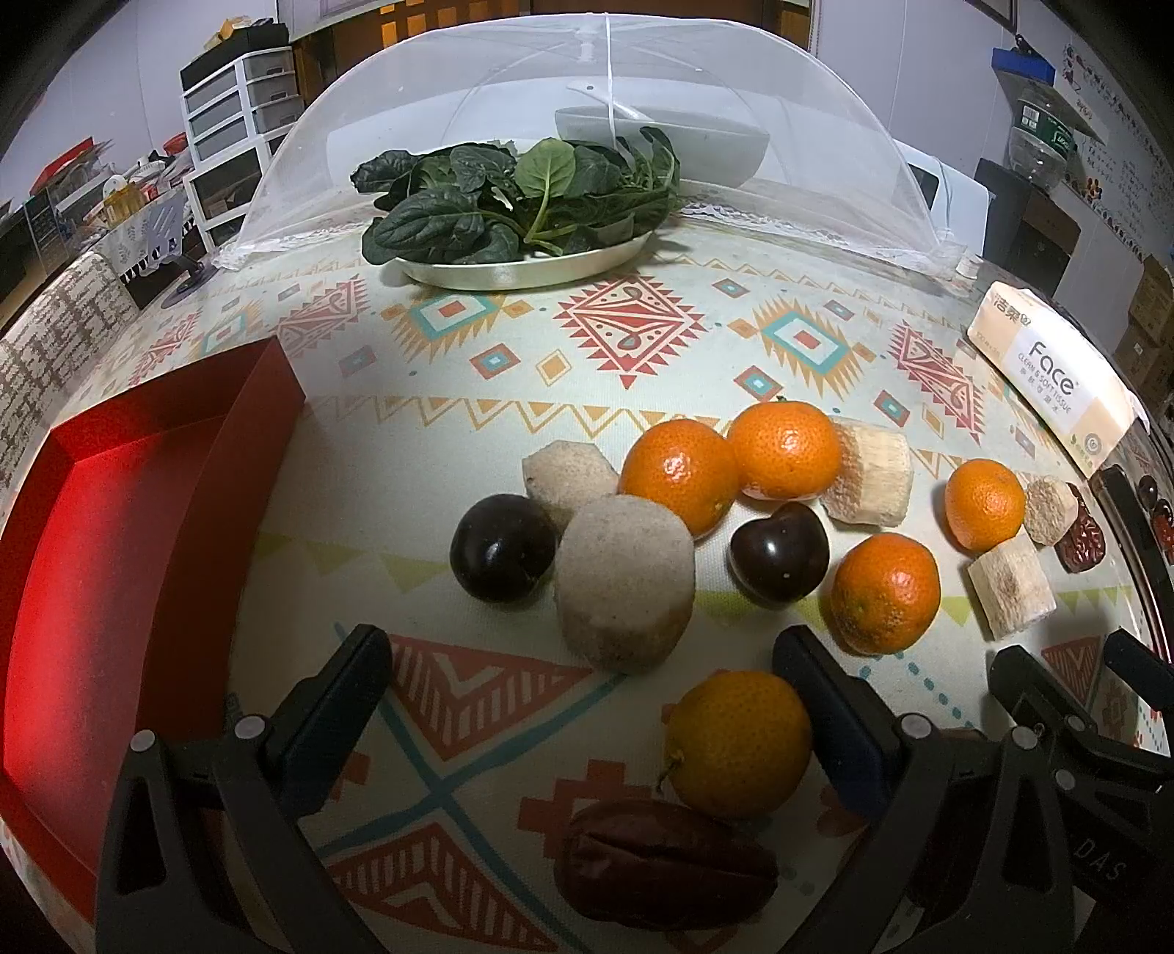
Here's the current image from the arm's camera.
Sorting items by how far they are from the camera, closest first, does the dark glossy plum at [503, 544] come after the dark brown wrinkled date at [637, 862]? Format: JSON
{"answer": "yes"}

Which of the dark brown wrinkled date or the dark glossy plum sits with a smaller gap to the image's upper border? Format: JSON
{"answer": "the dark glossy plum"}

